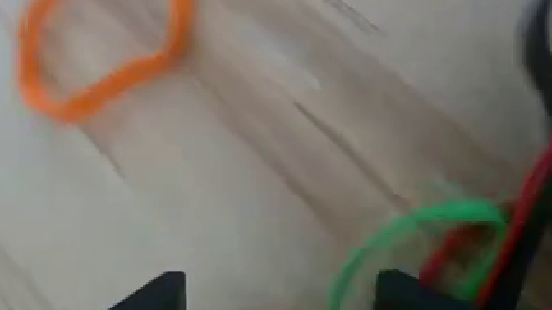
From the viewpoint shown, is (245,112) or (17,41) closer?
(245,112)

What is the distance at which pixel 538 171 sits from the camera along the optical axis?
0.097 m

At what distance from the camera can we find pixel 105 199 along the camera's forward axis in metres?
0.134

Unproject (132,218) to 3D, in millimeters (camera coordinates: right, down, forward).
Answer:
(-36, 16, 131)

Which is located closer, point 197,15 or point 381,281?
point 381,281

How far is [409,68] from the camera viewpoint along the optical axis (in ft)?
0.352

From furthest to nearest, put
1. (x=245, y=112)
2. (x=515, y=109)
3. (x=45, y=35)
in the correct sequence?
(x=45, y=35) → (x=245, y=112) → (x=515, y=109)

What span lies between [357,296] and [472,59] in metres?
0.051

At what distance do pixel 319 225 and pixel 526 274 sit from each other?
0.040 metres

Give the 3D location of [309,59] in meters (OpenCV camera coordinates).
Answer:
(0.007, -0.020, 0.115)

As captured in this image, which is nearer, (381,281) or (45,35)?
(381,281)

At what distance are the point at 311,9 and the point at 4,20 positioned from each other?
90 millimetres

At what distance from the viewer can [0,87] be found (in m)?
0.148

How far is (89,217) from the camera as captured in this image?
136 millimetres

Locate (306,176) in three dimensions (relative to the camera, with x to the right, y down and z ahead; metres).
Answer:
(0.006, 0.005, 0.115)

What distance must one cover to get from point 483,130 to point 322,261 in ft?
0.134

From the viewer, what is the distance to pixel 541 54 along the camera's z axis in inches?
3.87

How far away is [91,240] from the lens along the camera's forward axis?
136 mm

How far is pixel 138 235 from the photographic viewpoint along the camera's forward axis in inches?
5.13

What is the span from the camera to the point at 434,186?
0.105m

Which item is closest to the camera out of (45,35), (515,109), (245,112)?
(515,109)

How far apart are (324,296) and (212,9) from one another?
69mm
